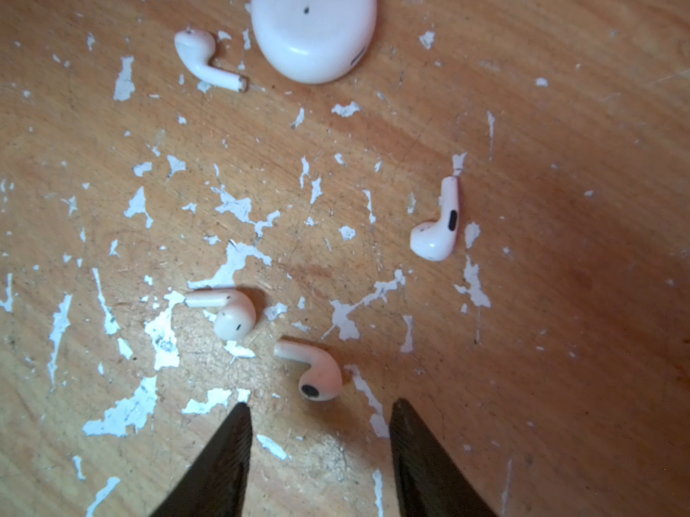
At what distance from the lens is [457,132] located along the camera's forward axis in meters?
0.13

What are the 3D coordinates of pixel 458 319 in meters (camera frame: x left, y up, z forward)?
(-0.046, -0.024, 0.125)

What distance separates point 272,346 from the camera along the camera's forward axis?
123 millimetres

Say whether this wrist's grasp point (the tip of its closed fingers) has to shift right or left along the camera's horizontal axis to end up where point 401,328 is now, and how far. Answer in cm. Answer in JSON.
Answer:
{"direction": "right", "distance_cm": 3.2}

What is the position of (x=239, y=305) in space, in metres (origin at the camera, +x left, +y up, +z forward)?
(0.042, -0.017, 0.112)

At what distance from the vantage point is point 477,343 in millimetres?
125

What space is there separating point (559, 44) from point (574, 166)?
0.161 feet

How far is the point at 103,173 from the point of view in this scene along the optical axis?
122mm

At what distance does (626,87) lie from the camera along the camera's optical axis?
0.13 meters

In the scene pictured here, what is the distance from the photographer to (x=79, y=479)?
0.12m

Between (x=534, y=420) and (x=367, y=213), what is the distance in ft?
0.34

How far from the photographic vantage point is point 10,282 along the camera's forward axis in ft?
0.40

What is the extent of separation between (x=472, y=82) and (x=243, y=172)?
0.344ft

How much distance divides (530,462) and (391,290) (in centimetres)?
8.4

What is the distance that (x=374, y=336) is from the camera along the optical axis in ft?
0.41

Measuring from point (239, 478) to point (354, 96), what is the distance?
136 millimetres

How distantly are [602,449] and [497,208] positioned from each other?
9.8 cm

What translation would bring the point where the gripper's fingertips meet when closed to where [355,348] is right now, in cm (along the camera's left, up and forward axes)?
(-1.3, 1.2, 2.9)

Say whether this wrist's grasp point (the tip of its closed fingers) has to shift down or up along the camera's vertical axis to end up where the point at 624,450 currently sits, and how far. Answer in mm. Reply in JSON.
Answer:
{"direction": "down", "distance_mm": 23}

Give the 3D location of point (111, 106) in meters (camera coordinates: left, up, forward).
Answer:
(0.107, 0.065, 0.123)

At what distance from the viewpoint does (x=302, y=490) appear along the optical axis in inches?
4.82

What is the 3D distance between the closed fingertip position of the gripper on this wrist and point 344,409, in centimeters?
3.1
